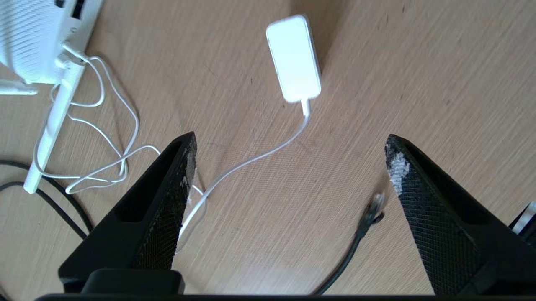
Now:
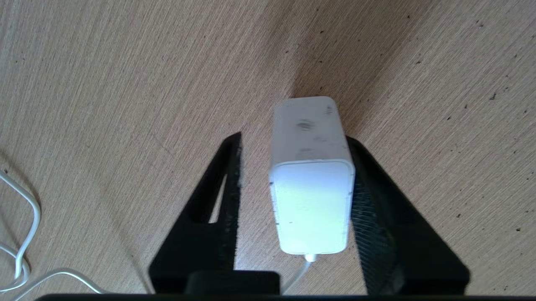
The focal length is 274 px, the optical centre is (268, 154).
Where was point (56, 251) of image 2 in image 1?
[144, 153]
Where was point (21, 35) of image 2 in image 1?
[144, 15]
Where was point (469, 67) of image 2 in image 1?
out of view
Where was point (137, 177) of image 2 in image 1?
[195, 94]
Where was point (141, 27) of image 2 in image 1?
out of view
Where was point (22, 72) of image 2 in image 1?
[141, 36]
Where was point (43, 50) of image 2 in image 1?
[153, 22]
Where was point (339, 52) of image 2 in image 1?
out of view
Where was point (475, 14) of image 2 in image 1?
out of view
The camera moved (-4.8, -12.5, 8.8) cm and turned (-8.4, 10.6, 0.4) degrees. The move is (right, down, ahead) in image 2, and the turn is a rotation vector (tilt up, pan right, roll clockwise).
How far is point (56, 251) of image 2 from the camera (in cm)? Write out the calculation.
In image 1: (144, 153)
Lens distortion: small
With the camera's turn undone = (144, 153) rotated by (8.4, -10.6, -0.4) degrees = (74, 111)
Disparity in y = 111 - 251 = -140 px
Pixels from centre = 111 - 154 = -43 px
Depth = (focal length × move down - pixels from centre × move ahead) / disparity = (274 × (-12.5) - (-43) × 8.8) / (-140) = (-3425 - (-378.4)) / (-140) = -3046.6 / (-140) = 21.8 cm
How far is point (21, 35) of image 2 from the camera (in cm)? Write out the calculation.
In image 1: (144, 15)
Lens distortion: small
With the camera's turn undone = (144, 15) rotated by (8.4, -10.6, -0.4) degrees = (58, -60)
Disparity in y = -60 - 35 = -95 px
Pixels from centre = -60 - 154 = -214 px
Depth = (focal length × move down - pixels from centre × move ahead) / disparity = (274 × (-12.5) - (-214) × 8.8) / (-95) = (-3425 - (-1883.2)) / (-95) = -1541.8 / (-95) = 16.2 cm
